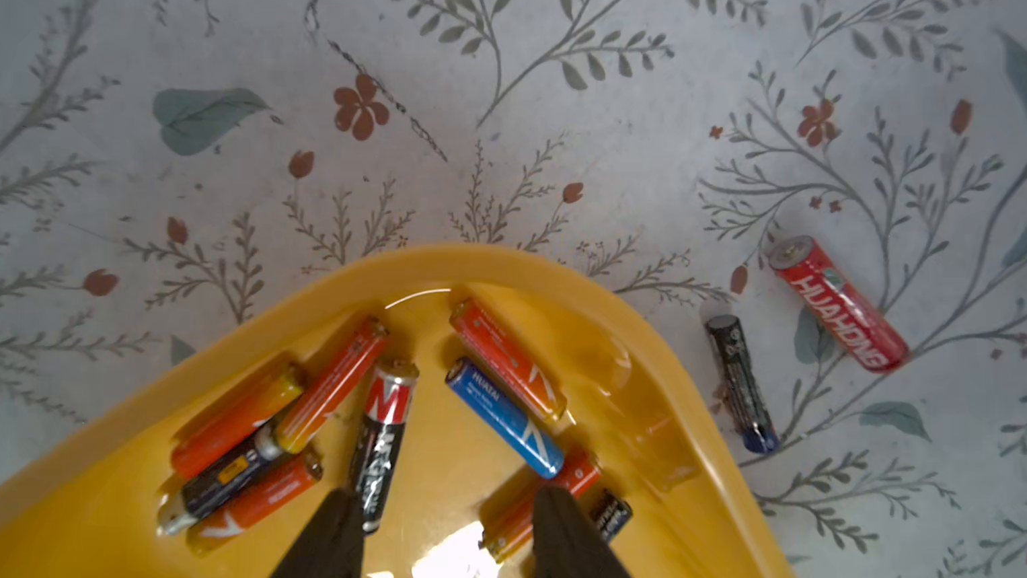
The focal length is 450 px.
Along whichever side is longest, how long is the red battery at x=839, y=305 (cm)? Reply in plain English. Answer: Roughly 5 cm at its longest.
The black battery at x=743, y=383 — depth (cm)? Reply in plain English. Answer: Looks like 15 cm.
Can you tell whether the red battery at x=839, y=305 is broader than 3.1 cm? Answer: no
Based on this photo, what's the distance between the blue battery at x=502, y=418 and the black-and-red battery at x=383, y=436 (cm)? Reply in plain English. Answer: I'd say 4 cm.
